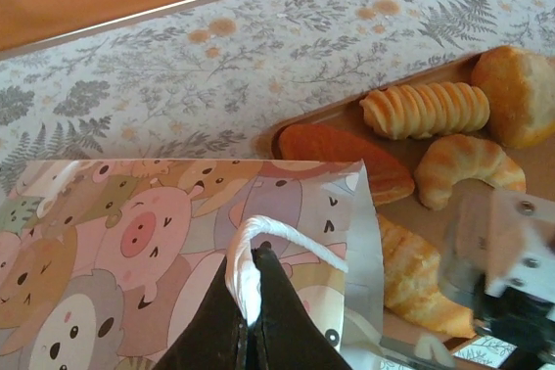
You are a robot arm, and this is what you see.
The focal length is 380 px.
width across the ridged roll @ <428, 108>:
0.063 meters
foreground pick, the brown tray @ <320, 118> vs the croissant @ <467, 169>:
The croissant
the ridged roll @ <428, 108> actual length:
0.146 meters
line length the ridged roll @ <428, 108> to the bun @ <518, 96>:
0.103 meters
